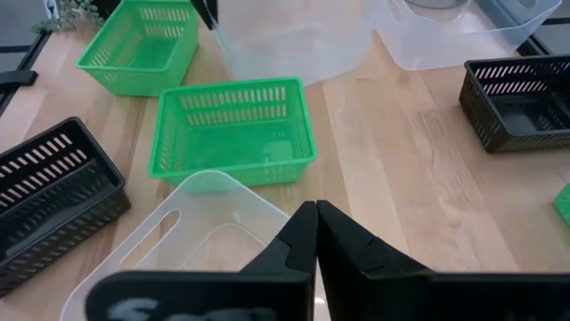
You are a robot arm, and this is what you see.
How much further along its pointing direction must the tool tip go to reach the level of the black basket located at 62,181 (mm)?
Roughly 186 millimetres ahead of the tips.
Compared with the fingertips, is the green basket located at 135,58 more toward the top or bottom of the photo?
The green basket located at 135,58 is closer to the top edge than the fingertips.
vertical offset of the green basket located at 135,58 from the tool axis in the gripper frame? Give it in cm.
Move 5.1 centimetres up.
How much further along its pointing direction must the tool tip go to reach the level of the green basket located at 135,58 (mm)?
Roughly 352 millimetres ahead of the tips.
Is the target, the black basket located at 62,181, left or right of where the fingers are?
Hmm, left.
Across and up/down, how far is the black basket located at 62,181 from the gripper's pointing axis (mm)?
Shift 252 millimetres left and 71 millimetres down.
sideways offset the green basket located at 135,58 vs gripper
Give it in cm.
Looks like 23.2 centimetres left.
